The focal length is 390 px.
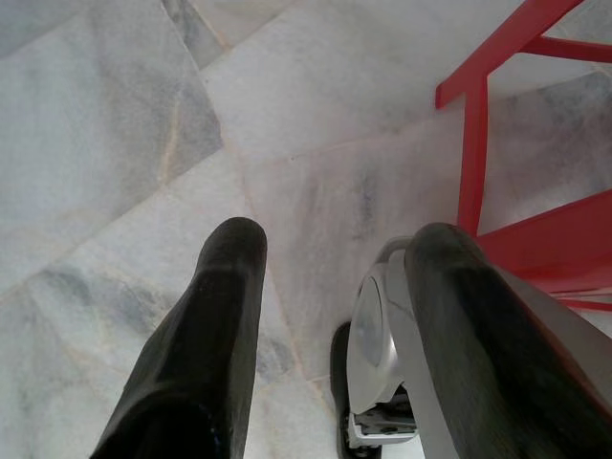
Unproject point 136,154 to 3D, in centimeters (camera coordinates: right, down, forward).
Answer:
(-26.4, -11.8, 59.7)

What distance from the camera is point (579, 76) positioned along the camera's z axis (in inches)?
23.95

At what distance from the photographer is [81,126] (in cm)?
60.5

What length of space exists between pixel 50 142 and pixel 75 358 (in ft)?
1.101

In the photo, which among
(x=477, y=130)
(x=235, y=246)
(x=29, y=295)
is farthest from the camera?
(x=29, y=295)

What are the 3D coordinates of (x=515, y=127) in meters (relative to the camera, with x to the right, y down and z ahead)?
(0.326, -0.160, 0.595)

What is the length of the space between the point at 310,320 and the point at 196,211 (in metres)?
0.236

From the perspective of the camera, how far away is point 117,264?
1.902ft

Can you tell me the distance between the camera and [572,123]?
0.597 m

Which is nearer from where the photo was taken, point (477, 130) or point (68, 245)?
point (477, 130)

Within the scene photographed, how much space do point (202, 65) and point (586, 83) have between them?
2.014 ft

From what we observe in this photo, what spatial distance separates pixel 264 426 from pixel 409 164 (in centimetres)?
44.0

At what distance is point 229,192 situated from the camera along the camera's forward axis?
1.925 ft

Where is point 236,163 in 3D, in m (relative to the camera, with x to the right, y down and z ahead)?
(-0.107, -0.103, 0.592)

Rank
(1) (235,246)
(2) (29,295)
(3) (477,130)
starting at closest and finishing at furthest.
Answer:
(1) (235,246), (3) (477,130), (2) (29,295)

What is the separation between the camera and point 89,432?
0.552 metres

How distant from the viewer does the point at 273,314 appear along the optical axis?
565mm

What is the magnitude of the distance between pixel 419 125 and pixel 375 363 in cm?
42.0

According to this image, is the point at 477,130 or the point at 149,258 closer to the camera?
the point at 477,130

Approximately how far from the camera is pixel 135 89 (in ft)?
2.001

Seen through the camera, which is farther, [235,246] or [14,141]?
[14,141]

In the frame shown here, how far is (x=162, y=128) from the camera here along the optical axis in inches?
23.66

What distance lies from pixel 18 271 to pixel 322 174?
483 mm
